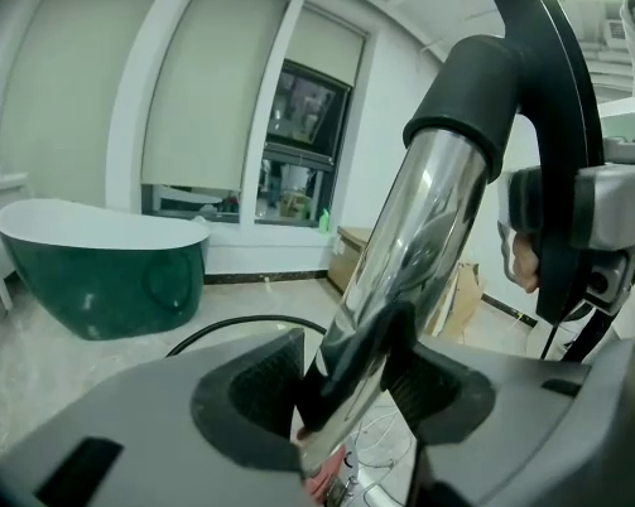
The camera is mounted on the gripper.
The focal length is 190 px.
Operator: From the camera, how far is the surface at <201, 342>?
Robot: 0.900 m.
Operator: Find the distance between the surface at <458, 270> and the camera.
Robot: 0.726 m.
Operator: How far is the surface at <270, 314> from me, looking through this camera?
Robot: 1.228 m.
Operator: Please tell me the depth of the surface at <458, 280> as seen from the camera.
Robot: 0.744 m.
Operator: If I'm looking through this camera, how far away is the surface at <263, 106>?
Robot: 1.094 m.
